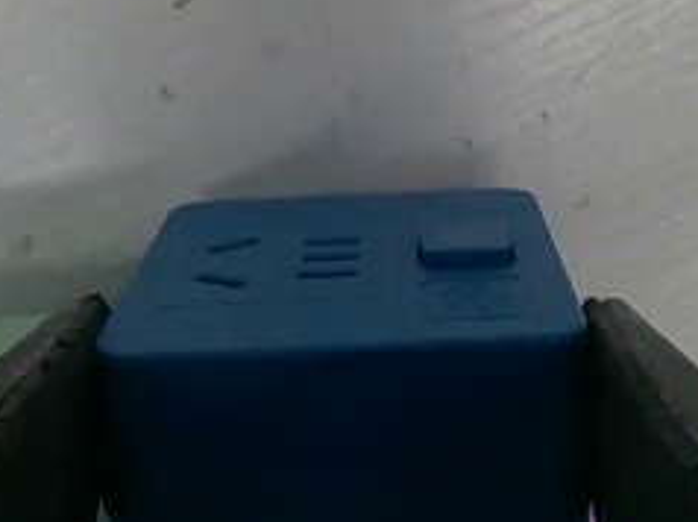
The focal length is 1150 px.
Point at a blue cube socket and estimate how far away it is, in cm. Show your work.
Location: (347, 373)
Edges: (110, 492), (585, 470)
Apparent size = √((585 − 110)² + (492 − 470)²) = 476 px
True size ≈ 5.4 cm
Distance = focal length × true size / apparent size = 1150 × 5.4 / 476 = 13.0 cm
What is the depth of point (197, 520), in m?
0.129
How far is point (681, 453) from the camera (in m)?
0.098
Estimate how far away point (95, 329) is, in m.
0.135
